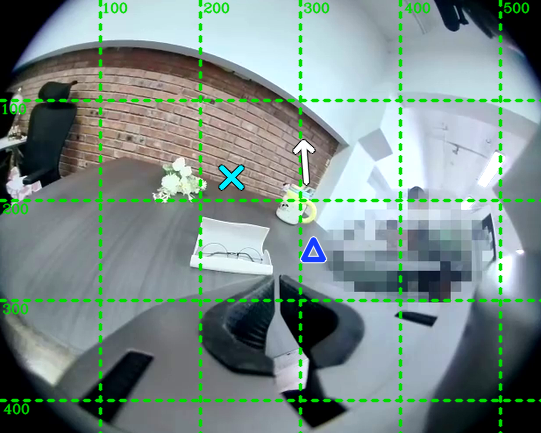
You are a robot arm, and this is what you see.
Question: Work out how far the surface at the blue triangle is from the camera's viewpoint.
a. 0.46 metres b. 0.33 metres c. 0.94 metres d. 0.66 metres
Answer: a

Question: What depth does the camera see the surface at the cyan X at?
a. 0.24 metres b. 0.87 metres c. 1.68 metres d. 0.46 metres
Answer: b

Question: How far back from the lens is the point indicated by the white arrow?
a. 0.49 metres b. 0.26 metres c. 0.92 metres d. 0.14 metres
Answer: c

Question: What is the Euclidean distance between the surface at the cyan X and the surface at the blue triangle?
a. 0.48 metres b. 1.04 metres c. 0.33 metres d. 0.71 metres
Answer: d

